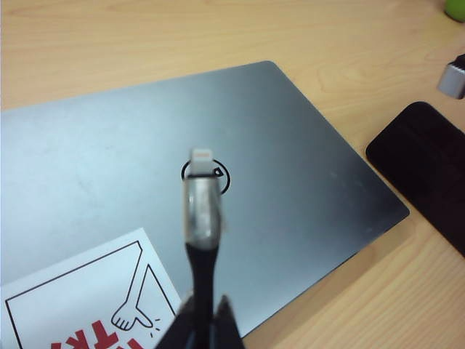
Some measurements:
Input: Putting the silver laptop near <94, 163> into the spot the phone near <418, 152> currently occupies means moving it which way in the image, right or left? Format: JSON
Output: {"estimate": "right"}
Input: Which way would a fan aimed from the silver laptop near <94, 163> at the phone near <418, 152> push the air, left or right as seen by the camera? Format: JSON
Output: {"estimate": "right"}
